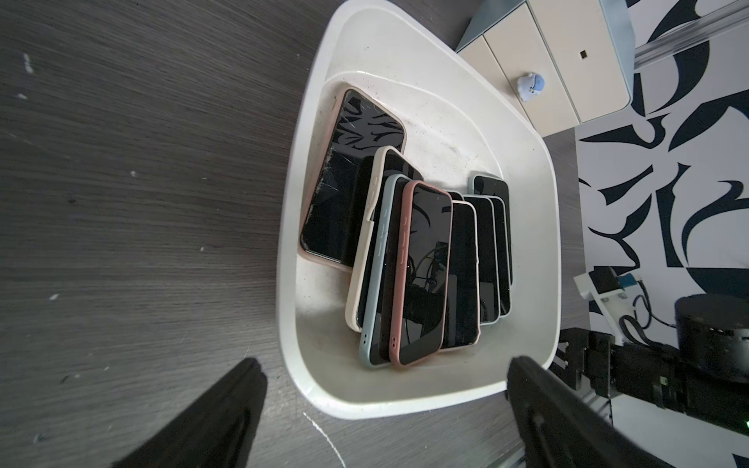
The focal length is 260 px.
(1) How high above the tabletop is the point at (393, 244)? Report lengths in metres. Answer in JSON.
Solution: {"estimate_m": 0.051}
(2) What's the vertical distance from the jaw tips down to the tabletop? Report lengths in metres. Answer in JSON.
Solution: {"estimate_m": 0.137}
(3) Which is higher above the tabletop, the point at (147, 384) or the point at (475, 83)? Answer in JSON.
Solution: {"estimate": "point at (475, 83)"}
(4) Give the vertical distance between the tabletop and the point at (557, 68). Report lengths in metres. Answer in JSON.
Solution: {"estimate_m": 0.098}
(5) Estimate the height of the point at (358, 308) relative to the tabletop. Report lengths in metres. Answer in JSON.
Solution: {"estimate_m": 0.039}
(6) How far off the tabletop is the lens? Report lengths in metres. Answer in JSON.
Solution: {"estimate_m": 0.218}
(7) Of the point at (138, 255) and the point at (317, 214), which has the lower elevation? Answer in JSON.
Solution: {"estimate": "point at (138, 255)"}
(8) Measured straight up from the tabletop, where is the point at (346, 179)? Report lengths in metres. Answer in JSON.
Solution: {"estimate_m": 0.024}
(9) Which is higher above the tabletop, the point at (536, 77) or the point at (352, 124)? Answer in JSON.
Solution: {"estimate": "point at (536, 77)"}
